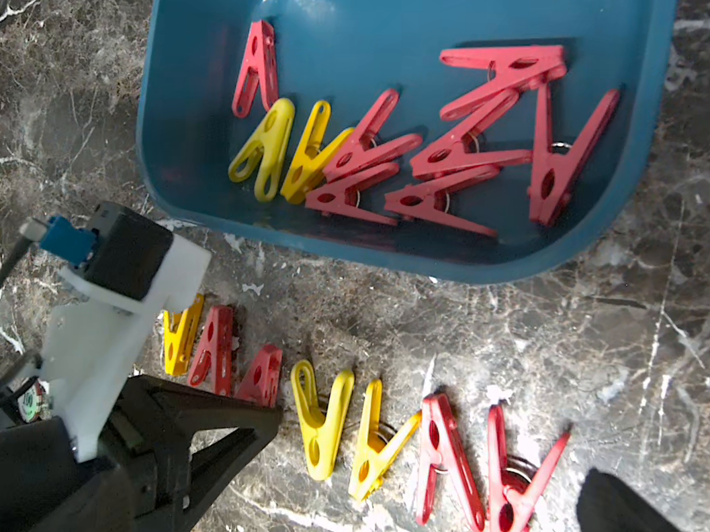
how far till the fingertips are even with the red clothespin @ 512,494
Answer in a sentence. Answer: The red clothespin @ 512,494 is 62 millimeters ahead.
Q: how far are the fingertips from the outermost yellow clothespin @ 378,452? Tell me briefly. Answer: Around 140 millimeters, I'd say.
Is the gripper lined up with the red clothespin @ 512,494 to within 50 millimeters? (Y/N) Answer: N
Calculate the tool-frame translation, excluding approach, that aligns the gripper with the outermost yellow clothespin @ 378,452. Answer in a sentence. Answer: You'd move 12 millimeters right and 103 millimeters down.
